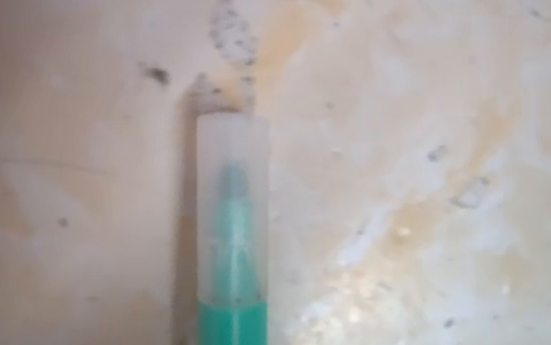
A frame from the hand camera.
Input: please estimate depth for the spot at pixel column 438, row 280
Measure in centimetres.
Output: About 10.6 centimetres.
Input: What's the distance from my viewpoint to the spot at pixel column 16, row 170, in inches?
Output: About 3.3 inches.
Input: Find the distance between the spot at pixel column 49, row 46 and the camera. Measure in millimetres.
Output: About 86 millimetres.
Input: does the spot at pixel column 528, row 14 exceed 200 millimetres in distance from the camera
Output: No.
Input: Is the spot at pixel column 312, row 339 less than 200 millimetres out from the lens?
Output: Yes.
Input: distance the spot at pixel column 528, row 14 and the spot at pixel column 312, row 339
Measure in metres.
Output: About 0.089 metres.
